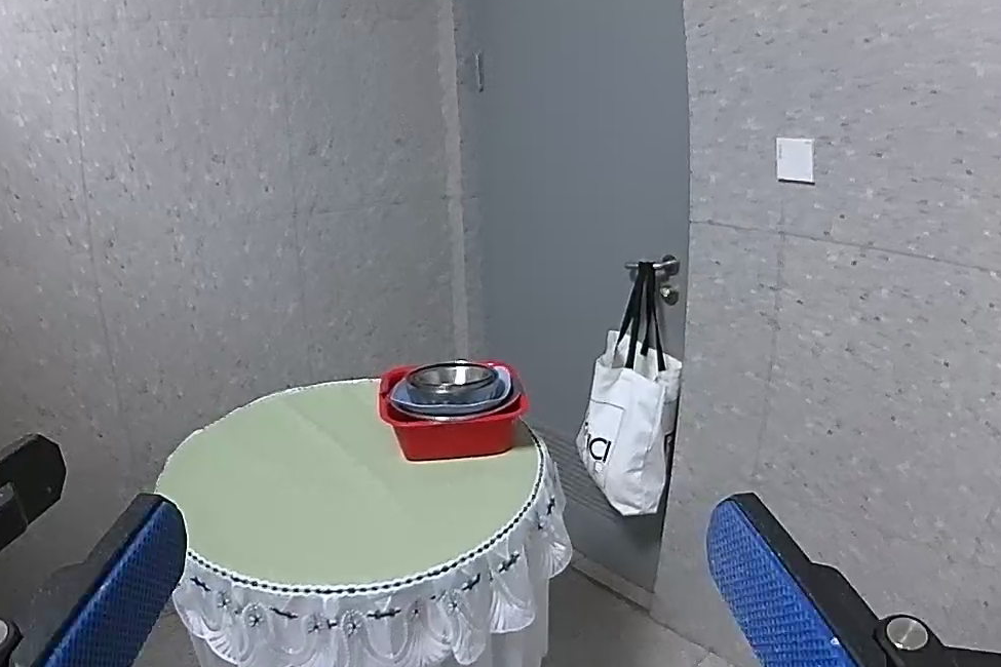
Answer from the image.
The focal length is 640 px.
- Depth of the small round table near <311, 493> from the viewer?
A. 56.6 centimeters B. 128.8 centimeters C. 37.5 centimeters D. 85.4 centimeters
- D.
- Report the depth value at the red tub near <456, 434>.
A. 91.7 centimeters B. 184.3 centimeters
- A.
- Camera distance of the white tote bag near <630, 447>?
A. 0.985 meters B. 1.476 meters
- B.
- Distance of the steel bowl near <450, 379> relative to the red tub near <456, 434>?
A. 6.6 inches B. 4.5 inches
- B.
